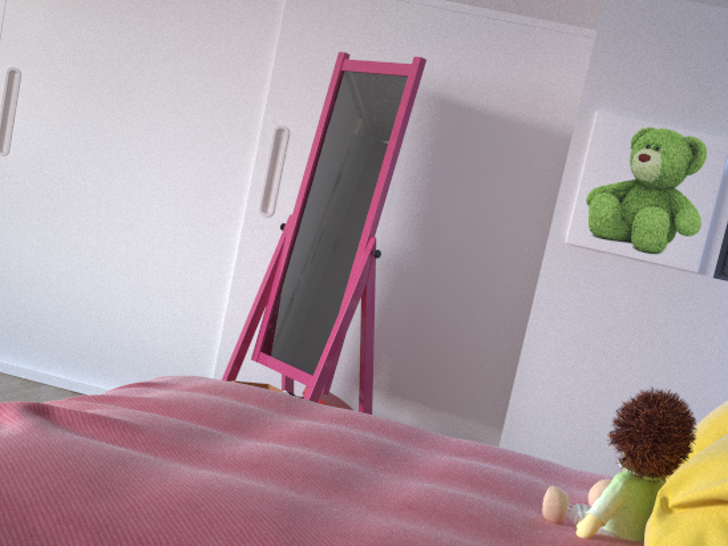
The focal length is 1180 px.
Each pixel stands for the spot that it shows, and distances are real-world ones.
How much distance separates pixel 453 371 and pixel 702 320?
0.99 meters

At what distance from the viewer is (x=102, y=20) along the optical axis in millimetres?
4761

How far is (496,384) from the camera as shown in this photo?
4.39 m

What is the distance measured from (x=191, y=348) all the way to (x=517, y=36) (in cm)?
172

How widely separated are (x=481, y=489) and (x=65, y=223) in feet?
9.30

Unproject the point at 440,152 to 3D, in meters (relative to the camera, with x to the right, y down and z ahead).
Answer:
(0.29, -0.44, 4.43)

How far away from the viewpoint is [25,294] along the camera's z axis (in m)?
4.86

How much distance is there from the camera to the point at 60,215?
4820 mm

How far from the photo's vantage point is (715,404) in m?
3.85

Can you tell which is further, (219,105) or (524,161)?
(219,105)

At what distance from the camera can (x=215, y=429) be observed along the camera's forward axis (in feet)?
8.46

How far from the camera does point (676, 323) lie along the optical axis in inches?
153

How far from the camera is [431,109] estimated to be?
4.44 metres

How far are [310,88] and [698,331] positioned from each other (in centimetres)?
172

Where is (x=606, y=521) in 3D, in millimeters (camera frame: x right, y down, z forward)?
(467, 476, 2211)

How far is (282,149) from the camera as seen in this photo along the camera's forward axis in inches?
181

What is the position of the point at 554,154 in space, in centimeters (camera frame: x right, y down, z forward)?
(70, -43, 433)

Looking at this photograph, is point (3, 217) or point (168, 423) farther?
point (3, 217)

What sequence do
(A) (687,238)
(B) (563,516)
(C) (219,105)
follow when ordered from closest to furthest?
1. (B) (563,516)
2. (A) (687,238)
3. (C) (219,105)

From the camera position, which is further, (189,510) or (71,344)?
(71,344)

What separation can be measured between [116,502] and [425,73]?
2823 mm

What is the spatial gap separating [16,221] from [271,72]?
1.22 meters

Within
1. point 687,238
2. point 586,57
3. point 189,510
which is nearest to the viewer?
point 189,510
